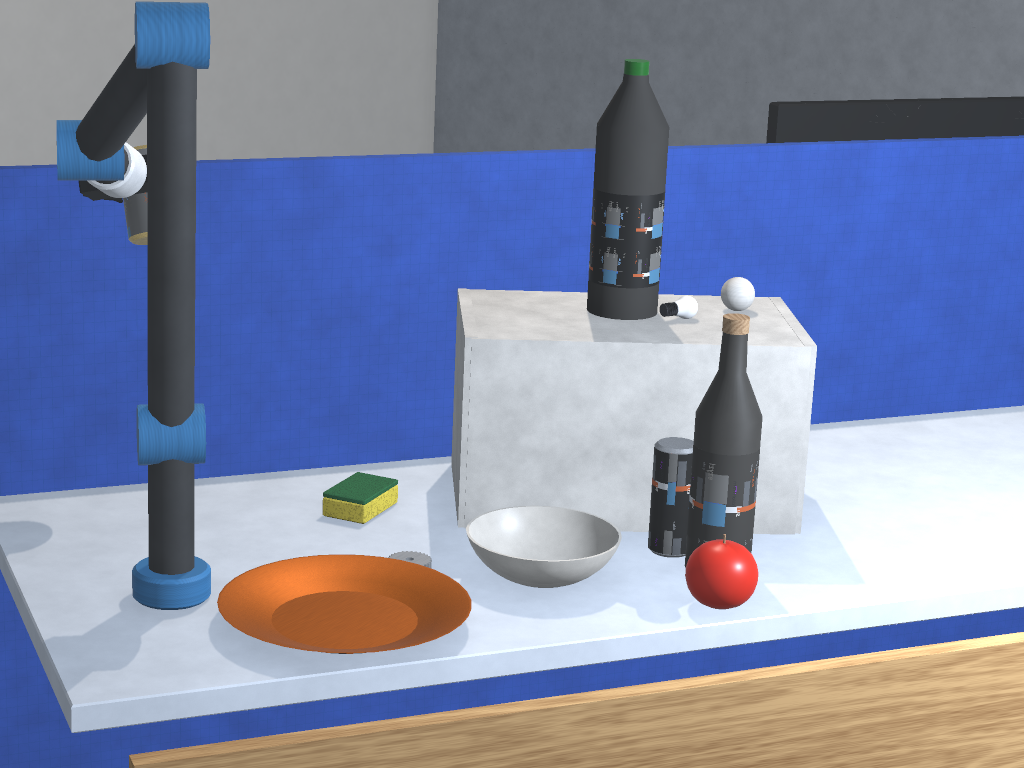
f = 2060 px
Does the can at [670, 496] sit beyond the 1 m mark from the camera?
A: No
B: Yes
B

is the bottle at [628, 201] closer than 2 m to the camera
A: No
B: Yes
A

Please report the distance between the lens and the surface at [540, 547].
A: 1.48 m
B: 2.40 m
B

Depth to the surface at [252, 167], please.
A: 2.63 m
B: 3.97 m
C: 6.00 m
A

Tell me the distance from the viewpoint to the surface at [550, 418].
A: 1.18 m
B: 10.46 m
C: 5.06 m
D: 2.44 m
D

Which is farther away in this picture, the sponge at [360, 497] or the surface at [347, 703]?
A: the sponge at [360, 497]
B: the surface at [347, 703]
B

